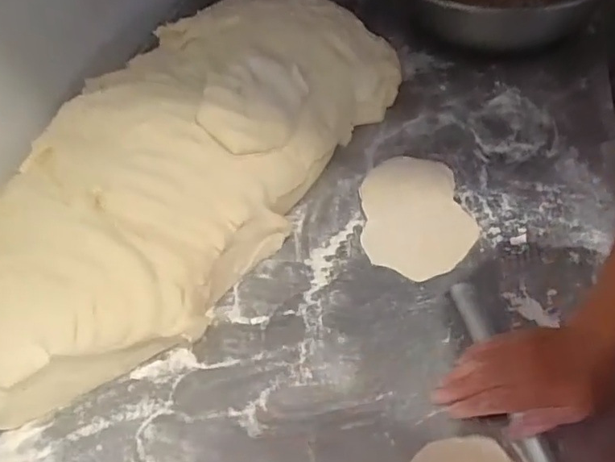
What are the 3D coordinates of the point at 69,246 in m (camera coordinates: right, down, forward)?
(-0.240, 0.016, 0.569)

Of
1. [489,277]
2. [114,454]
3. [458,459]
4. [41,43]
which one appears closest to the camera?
[458,459]

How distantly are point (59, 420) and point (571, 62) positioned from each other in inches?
39.40

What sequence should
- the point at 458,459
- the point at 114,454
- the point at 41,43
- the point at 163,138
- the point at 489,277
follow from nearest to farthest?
the point at 458,459, the point at 114,454, the point at 489,277, the point at 163,138, the point at 41,43

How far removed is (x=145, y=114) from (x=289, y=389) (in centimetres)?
36.9

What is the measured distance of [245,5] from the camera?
32.78 inches

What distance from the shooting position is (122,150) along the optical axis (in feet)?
2.092

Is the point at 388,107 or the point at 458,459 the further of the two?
the point at 388,107

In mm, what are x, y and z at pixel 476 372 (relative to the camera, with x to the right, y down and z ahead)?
(161, 135, 495)

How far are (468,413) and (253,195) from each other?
332 millimetres

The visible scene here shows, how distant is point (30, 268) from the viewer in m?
0.548

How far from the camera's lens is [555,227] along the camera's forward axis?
614 mm

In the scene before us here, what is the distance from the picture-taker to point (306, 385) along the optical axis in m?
0.545

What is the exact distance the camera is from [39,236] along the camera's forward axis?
1.907 feet

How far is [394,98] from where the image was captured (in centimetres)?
78.9

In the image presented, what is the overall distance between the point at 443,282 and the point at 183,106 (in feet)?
1.233

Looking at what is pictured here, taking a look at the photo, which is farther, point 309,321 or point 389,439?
point 309,321

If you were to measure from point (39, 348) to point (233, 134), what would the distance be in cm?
30.4

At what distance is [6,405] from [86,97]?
0.379 meters

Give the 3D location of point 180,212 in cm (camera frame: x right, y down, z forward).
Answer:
(-13.8, -2.0, 60.3)

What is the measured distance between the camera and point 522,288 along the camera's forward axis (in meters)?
0.573

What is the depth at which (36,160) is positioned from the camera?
0.665 metres

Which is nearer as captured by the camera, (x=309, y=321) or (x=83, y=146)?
(x=309, y=321)
